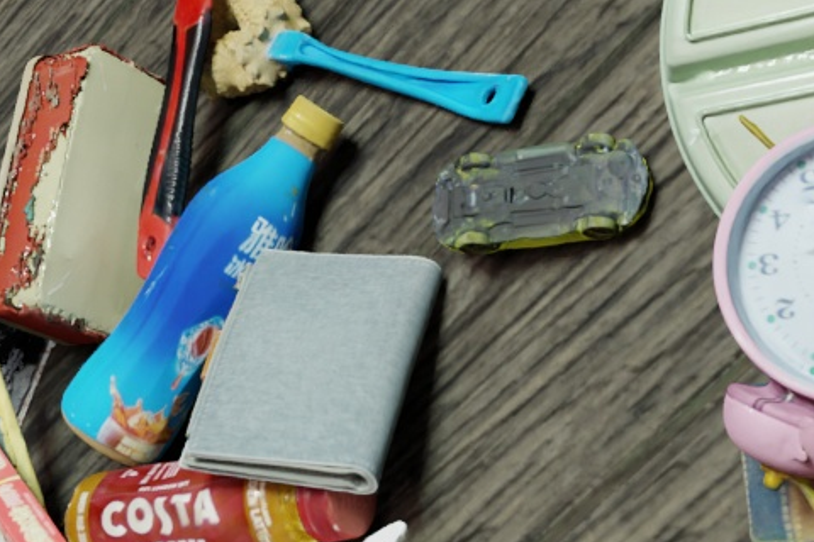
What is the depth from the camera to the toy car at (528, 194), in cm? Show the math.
Edges: (431, 209), (652, 179)
Real size across the view: about 10.4 cm
Apparent size = sqrt((652 - 431)^2 + (209 - 179)^2) = 223 px
Focal length: about 1560 px
Depth = focal length * real size / apparent size = 1560 * 10.4 / 223 = 72.8 cm
